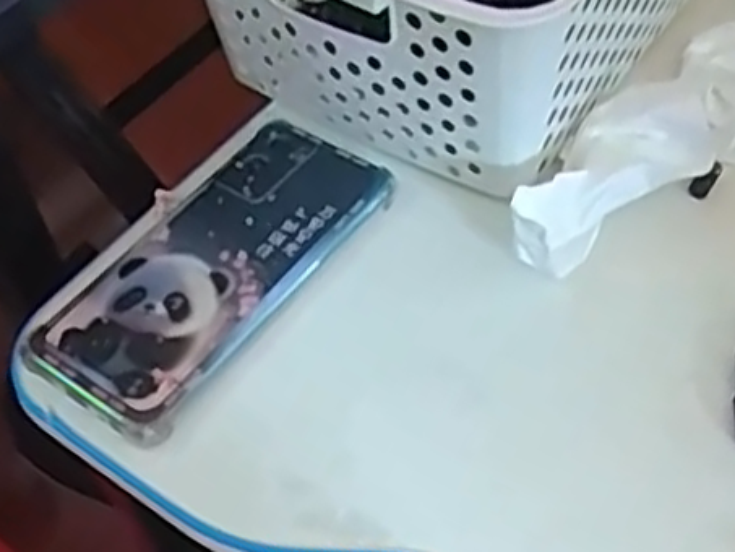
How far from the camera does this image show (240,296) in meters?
0.436

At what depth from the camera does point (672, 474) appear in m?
0.378

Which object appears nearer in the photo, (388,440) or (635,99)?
(388,440)

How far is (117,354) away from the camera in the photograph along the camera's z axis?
0.422 metres

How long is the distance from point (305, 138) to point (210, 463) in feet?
0.568

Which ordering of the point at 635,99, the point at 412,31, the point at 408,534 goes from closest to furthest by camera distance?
the point at 408,534 → the point at 412,31 → the point at 635,99

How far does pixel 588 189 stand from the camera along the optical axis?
43.4 cm

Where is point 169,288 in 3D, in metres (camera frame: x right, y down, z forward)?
(-0.084, 0.005, 0.442)

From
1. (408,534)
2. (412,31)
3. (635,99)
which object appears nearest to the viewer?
(408,534)

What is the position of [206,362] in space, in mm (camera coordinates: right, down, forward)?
(-65, 35, 418)

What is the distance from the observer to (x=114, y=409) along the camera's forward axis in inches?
16.01

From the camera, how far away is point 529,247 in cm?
42.3

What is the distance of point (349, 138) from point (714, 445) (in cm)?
21.9

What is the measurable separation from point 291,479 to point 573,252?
0.501 feet

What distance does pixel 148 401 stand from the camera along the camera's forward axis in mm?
403

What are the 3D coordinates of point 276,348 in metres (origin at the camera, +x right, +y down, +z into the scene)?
(-0.038, 0.030, 0.429)

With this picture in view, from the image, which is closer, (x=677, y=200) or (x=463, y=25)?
(x=463, y=25)

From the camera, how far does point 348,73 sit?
0.466 metres

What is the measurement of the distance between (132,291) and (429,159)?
14.6cm

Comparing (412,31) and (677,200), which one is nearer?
(412,31)

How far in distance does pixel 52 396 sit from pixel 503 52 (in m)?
0.226

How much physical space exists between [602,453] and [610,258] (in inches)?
3.67

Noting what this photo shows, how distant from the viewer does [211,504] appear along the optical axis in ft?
1.262
